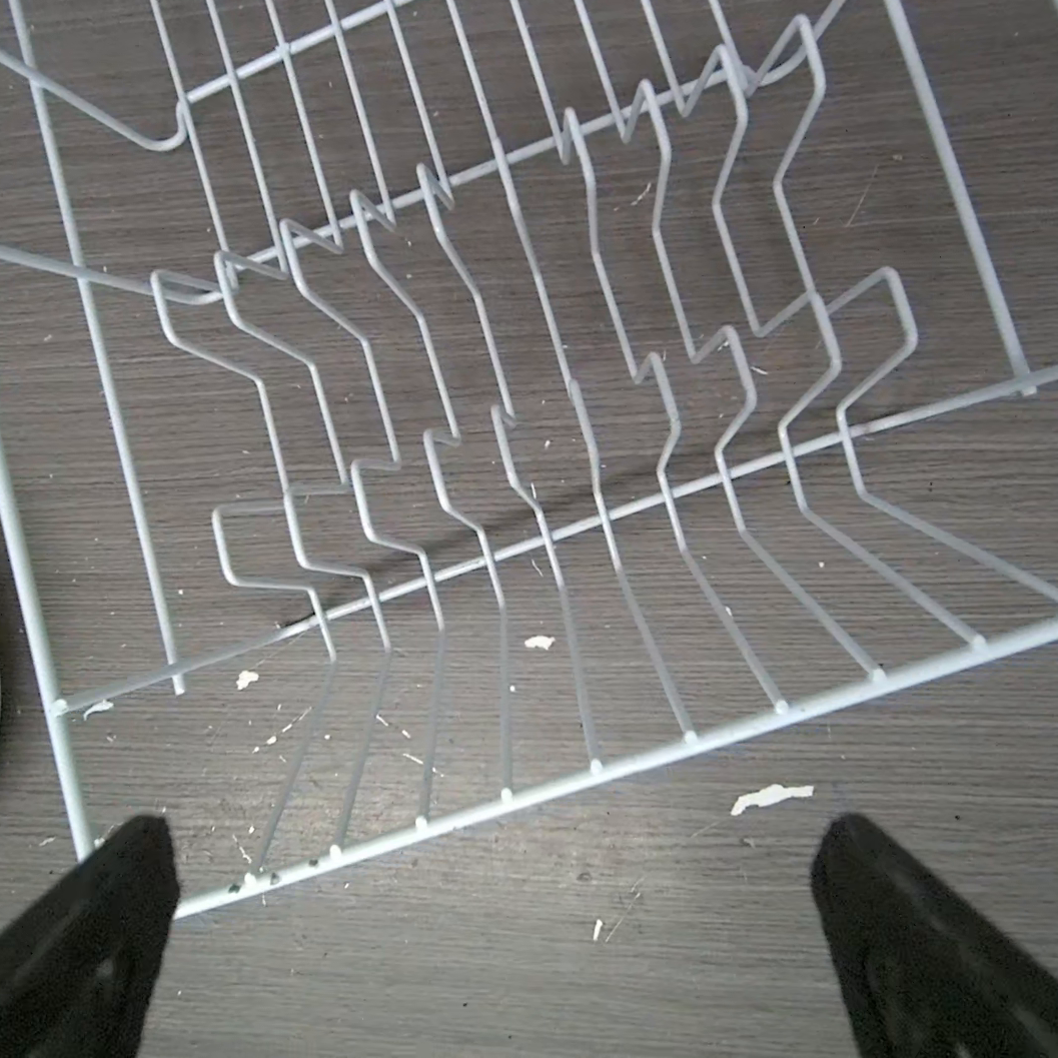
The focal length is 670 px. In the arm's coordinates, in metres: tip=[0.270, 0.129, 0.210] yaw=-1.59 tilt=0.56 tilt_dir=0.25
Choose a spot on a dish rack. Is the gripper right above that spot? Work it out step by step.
Dish rack: at (640, 325)
Spot straight below the gripper: (586, 627)
Error right in the image ~ 0.024 m
Error up in the image ~ 0.122 m
Image right, in the arm's axes = (cos(yaw), sin(yaw)) = (cos(-1.59), sin(-1.59)) = (-0.019, -1.000)
Image up, in the arm's axes = (-sin(yaw), cos(yaw)) = (1.000, -0.019)
Move = error right * image right + error up * image up = 0.024 * (-0.019, -1.000) + 0.122 * (1.000, -0.019) = (0.122, -0.026) m
New position = tip + move = (0.270, 0.129) + (0.122, -0.026) = (0.392, 0.103) m
Length of the move = sqrt(0.122**2 + (-0.026)**2) = 0.125 m
Lined up (within 0.02 m)? 0.125 >= 0.02, so no
